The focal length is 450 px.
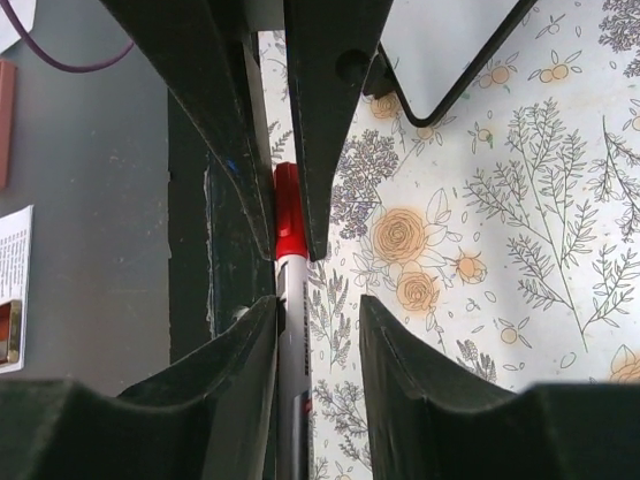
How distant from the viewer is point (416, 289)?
305mm

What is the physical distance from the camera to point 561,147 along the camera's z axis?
276 mm

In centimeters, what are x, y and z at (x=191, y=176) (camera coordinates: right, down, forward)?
(-12.5, -6.2, 44.3)

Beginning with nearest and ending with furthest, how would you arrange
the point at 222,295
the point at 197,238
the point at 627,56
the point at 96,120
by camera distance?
the point at 627,56, the point at 222,295, the point at 197,238, the point at 96,120

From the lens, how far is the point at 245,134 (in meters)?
0.12

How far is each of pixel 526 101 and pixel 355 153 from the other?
0.12 metres

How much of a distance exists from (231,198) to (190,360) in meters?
0.33

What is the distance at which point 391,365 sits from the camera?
8.8cm

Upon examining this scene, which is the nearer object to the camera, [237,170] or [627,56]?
[237,170]

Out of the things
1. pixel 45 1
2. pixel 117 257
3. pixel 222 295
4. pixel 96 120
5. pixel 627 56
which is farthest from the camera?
pixel 45 1

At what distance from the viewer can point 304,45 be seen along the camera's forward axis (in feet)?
0.32

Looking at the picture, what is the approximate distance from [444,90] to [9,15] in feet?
1.20

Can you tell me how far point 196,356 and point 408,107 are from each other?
0.827ft

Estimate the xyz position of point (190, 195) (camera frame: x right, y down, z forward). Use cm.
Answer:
(-12.5, -4.3, 43.8)

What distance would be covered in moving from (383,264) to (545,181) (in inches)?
4.57

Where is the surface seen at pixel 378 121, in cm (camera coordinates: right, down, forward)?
(4.4, -9.0, 34.7)

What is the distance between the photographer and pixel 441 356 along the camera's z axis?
3.71 inches

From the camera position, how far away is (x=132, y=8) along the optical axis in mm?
83

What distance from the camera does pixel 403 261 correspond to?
313mm

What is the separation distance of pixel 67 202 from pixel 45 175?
0.08m

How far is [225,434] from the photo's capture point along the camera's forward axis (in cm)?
6.8

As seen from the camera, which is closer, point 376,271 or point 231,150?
point 231,150

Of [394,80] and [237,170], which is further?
[394,80]
